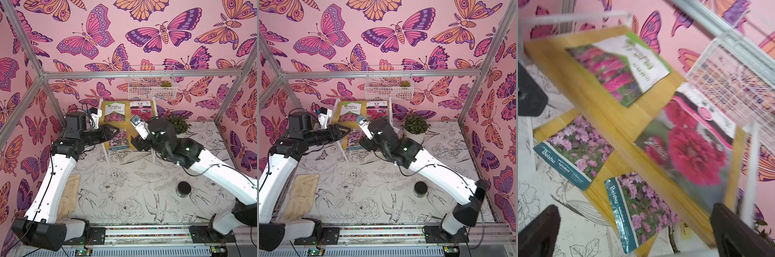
Input: How far should the end effector advance along its axis to be level with the seed bag near (642, 194)?
A) 16 cm B) 4 cm C) 8 cm D) 2 cm
Output: A
Input: Looking at this frame, should the TCP go left to align with the seed bag near (642, 194)?
A) Yes B) No
Output: B
